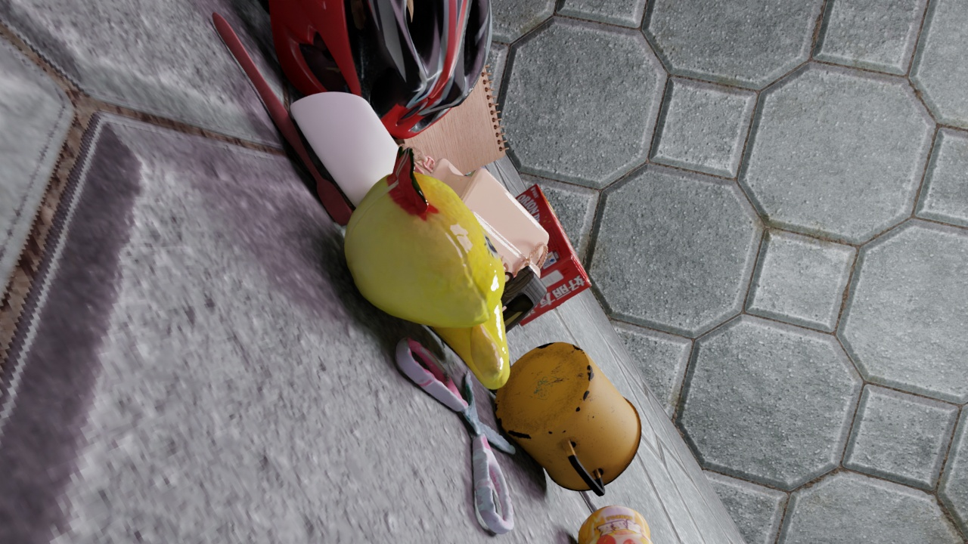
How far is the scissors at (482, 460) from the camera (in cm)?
50.0
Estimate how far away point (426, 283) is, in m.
0.448
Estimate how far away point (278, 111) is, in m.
0.504
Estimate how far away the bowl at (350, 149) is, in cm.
54.3
